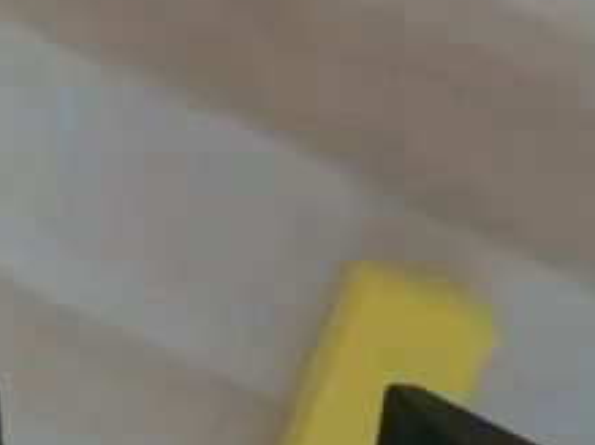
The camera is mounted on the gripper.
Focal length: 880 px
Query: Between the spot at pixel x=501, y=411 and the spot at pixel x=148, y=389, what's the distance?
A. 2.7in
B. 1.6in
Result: A
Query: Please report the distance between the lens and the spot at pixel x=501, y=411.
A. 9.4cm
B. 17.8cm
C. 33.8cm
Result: B
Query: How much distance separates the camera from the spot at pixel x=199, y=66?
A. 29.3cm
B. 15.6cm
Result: B
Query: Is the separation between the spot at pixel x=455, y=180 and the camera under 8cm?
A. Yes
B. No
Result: B
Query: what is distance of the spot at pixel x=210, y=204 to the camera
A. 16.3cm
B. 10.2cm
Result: A
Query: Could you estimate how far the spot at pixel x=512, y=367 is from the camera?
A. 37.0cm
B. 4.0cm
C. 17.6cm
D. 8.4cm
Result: C
